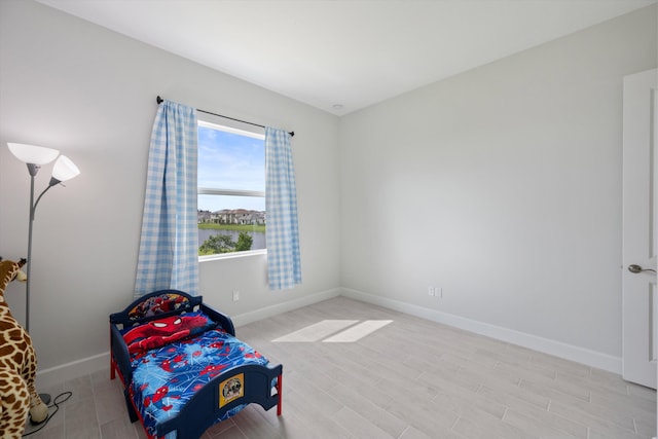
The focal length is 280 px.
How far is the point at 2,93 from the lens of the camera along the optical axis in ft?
6.46

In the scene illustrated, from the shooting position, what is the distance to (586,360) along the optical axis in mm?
2381

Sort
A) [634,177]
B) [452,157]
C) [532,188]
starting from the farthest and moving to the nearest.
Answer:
[452,157]
[532,188]
[634,177]

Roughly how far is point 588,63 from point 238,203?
142 inches

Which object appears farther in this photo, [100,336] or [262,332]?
[262,332]

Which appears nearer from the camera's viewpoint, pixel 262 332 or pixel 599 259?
pixel 599 259

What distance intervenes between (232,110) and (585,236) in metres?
3.62

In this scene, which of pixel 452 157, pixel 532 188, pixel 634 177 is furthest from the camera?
pixel 452 157

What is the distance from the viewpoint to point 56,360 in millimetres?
2154

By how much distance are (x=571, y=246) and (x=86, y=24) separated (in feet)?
14.6

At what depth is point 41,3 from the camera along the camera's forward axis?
6.85 feet

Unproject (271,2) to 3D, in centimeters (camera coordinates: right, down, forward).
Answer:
(-42, -160, 208)

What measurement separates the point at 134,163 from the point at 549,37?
151 inches

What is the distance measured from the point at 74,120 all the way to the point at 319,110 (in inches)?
109

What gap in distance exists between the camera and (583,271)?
2414 mm

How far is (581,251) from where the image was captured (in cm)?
242

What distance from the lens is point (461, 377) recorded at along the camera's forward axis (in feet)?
7.29

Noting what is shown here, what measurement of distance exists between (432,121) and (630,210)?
6.37ft

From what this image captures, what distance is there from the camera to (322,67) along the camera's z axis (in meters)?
2.98

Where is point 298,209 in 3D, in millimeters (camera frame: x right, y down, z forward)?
(-414, -140, 3846)

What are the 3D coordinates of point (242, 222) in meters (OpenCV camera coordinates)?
(-1.06, 0.04, 3.43)

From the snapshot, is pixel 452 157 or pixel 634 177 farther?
pixel 452 157

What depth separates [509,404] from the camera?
1911mm
